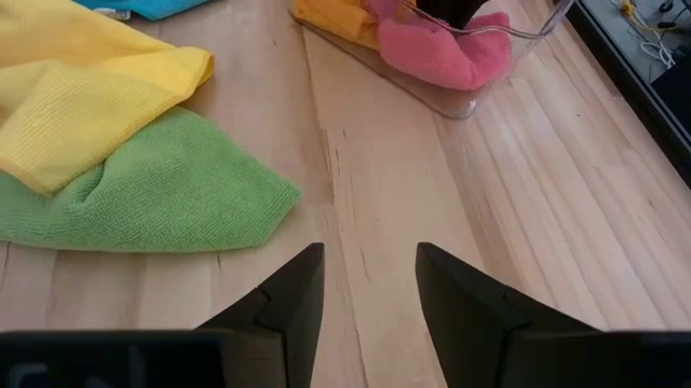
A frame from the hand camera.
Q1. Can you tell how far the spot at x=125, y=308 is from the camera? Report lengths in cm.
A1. 21.1

